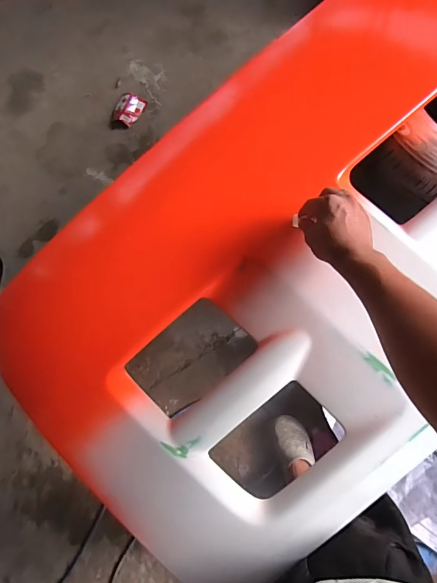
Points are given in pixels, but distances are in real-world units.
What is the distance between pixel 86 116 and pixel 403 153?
1.322 meters

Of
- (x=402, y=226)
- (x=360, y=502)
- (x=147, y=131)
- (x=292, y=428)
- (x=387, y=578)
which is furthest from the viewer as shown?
(x=147, y=131)

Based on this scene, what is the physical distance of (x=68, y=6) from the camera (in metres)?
1.685

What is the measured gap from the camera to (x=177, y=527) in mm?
549

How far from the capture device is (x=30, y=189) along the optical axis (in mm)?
1493

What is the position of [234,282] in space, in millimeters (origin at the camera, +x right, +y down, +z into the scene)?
(25, -15, 604)

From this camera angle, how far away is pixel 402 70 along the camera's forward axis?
0.911 m

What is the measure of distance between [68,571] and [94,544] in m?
0.113

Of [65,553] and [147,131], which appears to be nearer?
[65,553]

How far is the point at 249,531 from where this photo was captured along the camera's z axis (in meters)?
0.524

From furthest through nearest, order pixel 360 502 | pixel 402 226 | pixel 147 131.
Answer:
pixel 147 131
pixel 402 226
pixel 360 502

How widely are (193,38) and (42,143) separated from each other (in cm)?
75.4

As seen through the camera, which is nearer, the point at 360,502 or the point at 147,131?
the point at 360,502

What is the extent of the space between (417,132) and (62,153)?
52.43 inches

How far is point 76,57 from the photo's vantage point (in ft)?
5.318

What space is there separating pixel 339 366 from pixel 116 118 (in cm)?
137.8

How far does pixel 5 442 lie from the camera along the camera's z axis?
4.330ft

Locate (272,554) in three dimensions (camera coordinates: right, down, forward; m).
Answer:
(0.074, 0.362, 0.519)

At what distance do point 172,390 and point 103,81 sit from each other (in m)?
1.280

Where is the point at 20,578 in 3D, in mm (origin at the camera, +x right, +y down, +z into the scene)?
(-659, 955, 1251)

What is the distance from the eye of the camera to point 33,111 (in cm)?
154.6

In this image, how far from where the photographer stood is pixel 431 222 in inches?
21.92

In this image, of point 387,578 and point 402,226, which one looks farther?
point 402,226
